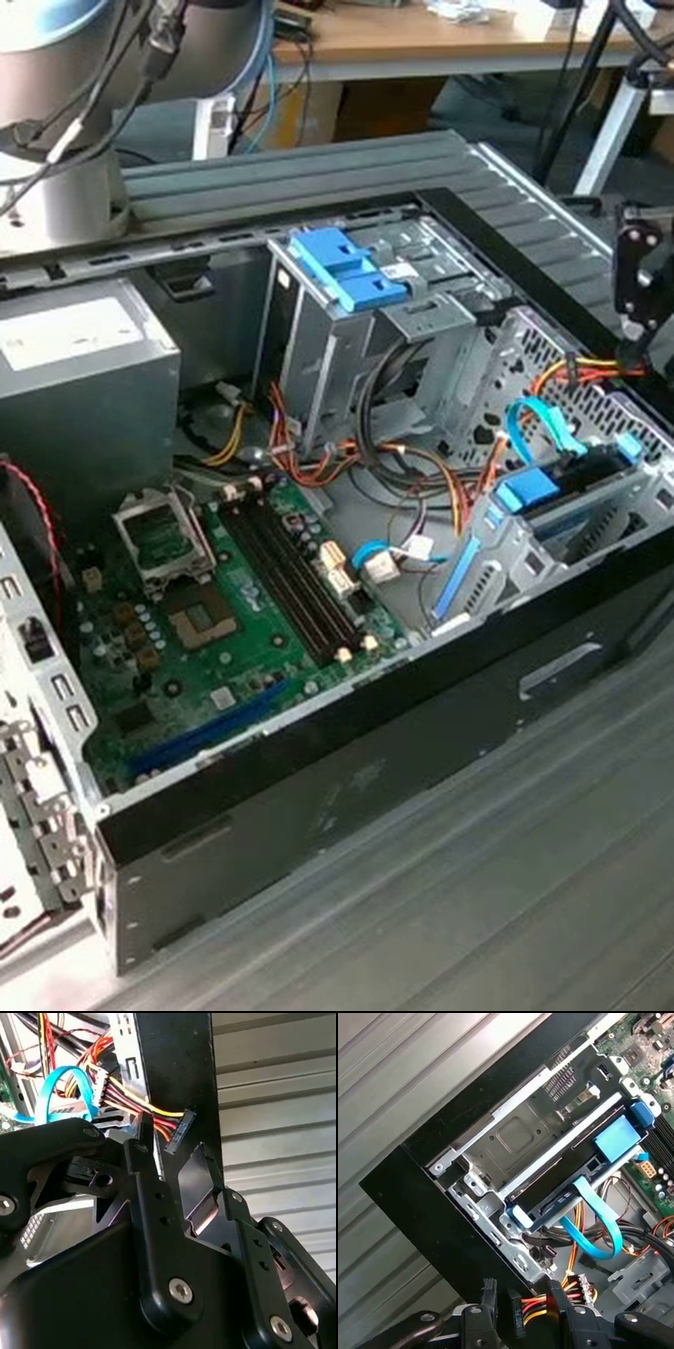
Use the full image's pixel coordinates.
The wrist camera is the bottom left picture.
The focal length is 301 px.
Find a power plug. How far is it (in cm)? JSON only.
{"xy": [175, 1132], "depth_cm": 15.0}
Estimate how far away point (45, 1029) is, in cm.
23.3
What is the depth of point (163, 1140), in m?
0.166
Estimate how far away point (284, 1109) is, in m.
0.336
